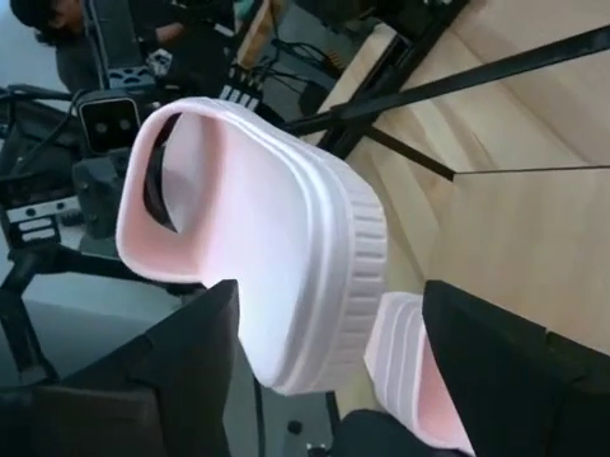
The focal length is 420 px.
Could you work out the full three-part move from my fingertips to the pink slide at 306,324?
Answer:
Left 1.0 cm, down 1.4 cm, forward 0.7 cm
